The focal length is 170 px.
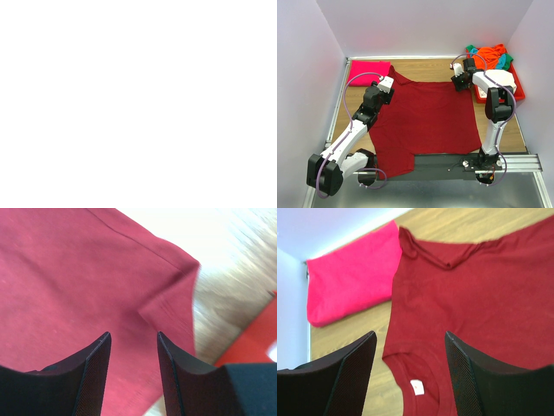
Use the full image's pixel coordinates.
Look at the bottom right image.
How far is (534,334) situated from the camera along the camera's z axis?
0.28m

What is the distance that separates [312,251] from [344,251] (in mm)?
176

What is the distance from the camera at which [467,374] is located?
0.09 m

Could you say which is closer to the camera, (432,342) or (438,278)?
(432,342)

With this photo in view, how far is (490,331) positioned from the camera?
0.30 m

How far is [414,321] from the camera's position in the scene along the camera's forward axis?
352mm

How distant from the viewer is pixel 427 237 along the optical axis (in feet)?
1.39

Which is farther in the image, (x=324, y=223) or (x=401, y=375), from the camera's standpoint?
(x=324, y=223)

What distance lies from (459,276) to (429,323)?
0.387ft

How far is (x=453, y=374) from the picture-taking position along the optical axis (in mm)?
117

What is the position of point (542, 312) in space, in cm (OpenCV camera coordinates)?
(21.5, -0.3, 28.7)

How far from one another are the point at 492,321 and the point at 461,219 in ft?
0.87

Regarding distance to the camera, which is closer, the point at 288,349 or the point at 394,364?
the point at 394,364

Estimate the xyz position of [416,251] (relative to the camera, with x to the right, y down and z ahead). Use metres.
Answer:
(0.000, -0.150, 0.403)

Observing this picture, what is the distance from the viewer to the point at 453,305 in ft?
1.12

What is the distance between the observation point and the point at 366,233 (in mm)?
508

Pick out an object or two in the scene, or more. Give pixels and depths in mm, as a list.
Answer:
- maroon t-shirt (484, 303): 323 mm
- pink t-shirt (350, 281): 416 mm

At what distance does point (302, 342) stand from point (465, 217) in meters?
0.54
